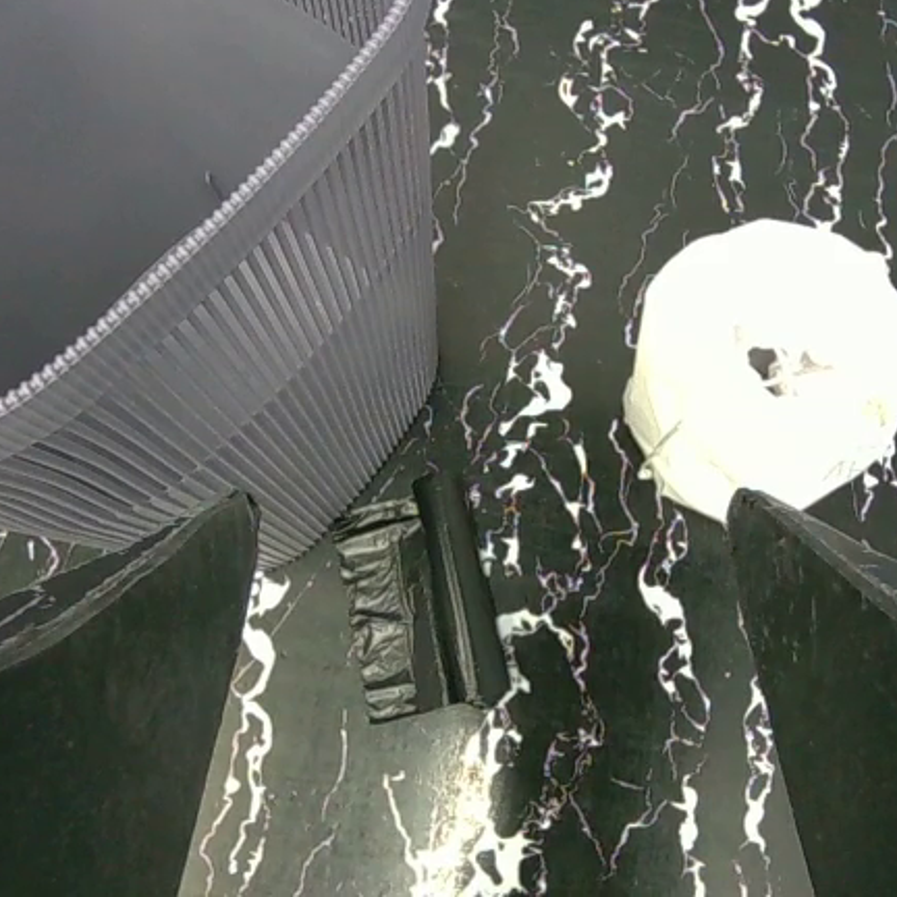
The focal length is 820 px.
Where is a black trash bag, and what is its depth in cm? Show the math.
Location: (428, 653)
Edge pixels: (396, 502), (440, 707)
Size in pixels = sqrt((440 - 396)^2 + (707 - 502)^2) = 210 px
Physical size ≈ 11.4 cm
Depth = focal length * physical size / size in pixels = 820 * 11.4 / 210 = 44.5 cm
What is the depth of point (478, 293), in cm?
51.2
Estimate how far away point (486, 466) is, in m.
0.474
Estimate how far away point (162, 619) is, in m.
0.107
